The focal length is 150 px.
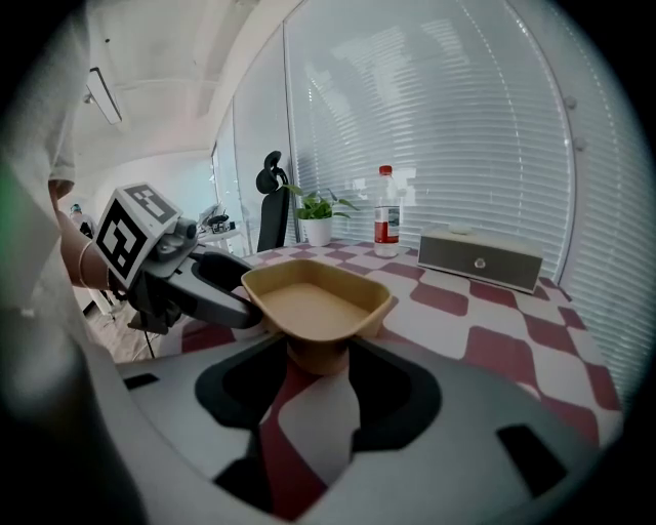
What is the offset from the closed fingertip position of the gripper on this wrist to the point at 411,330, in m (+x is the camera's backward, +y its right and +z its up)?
(-0.045, 0.106, -0.024)

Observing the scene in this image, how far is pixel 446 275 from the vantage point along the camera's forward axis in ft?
0.832

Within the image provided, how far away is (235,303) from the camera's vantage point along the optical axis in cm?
13.4

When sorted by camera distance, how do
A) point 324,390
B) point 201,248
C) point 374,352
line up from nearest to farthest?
point 374,352 → point 324,390 → point 201,248

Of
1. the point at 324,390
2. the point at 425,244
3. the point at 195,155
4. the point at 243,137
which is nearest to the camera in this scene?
the point at 324,390

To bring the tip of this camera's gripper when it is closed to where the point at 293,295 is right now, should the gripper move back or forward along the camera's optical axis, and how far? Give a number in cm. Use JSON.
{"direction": "forward", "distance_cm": 7.6}

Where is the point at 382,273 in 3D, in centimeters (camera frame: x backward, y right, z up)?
(-29.6, 11.9, -2.2)

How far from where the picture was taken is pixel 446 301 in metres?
0.185

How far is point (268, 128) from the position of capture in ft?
2.701

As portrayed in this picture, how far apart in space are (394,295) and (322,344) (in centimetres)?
16.7

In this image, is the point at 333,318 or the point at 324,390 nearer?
the point at 324,390

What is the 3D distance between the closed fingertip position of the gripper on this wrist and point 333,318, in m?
0.044

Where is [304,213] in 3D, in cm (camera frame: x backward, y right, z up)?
(-50.5, -6.0, 16.3)

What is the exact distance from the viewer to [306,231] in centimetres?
53.7

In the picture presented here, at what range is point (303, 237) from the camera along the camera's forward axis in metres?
0.851

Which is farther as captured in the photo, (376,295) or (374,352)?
(376,295)

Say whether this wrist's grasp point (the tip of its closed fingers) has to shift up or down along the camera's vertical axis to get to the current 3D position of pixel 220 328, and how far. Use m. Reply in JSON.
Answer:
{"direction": "down", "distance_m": 0.036}

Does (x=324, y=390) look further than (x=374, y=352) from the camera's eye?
Yes

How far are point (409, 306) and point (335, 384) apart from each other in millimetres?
142

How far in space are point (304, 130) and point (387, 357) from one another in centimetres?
91.0

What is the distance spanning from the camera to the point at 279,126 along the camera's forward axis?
739 millimetres

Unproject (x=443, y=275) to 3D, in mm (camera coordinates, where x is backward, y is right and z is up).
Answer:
(-255, 233, -25)

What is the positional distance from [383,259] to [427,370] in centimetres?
33.7

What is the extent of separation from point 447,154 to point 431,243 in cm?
29.1

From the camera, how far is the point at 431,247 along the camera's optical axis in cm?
27.6

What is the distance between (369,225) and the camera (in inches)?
22.33

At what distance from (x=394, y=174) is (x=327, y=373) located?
55.2 centimetres
